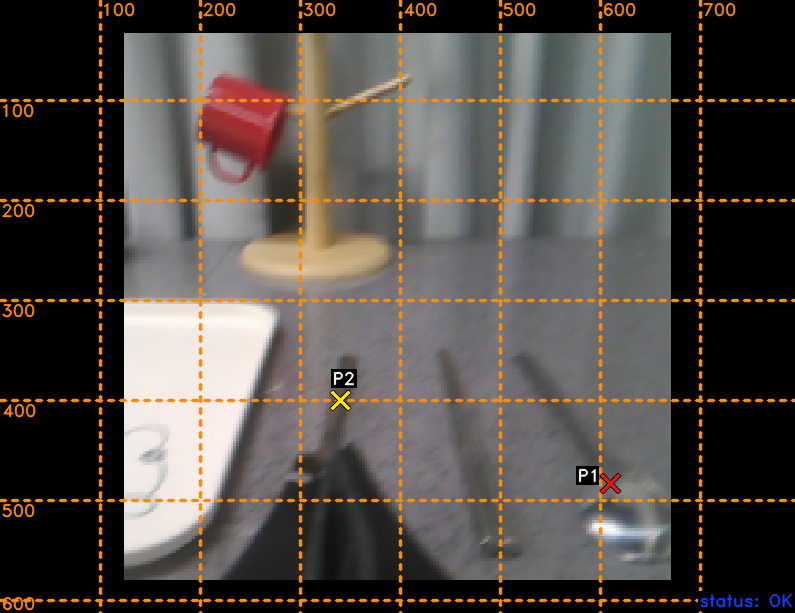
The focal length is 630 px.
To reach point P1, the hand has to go right.
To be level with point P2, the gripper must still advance 20.9 centimetres.
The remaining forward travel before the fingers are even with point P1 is 14.1 centimetres.
